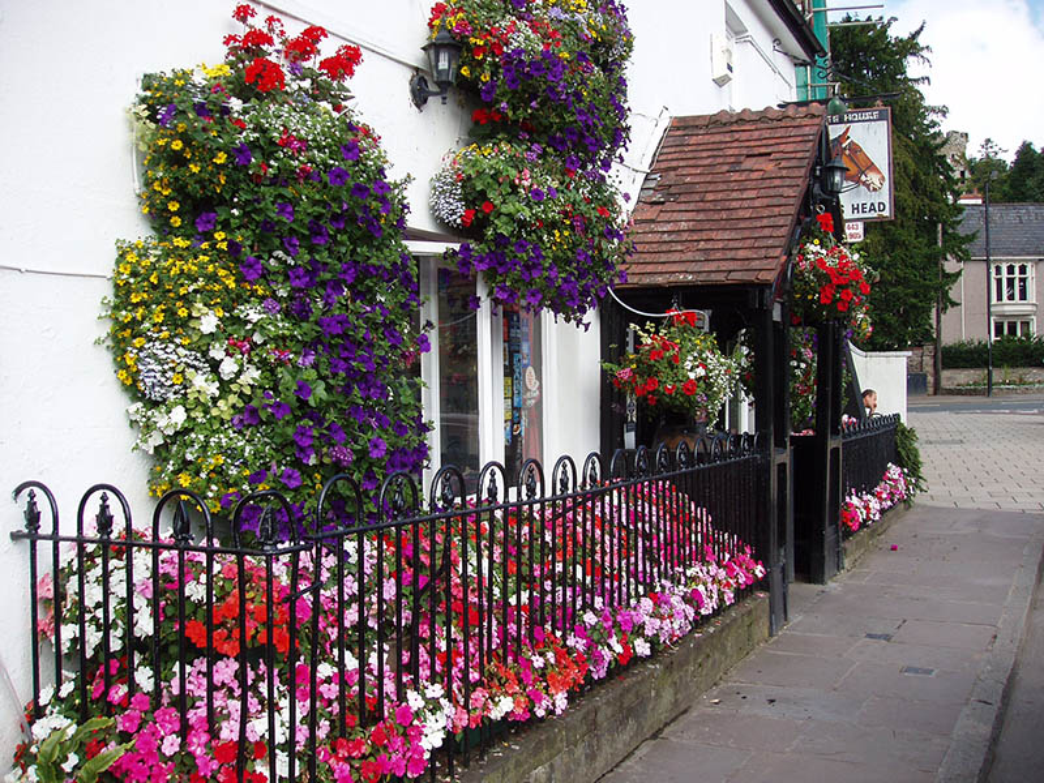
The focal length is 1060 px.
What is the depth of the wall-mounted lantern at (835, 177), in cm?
893.0
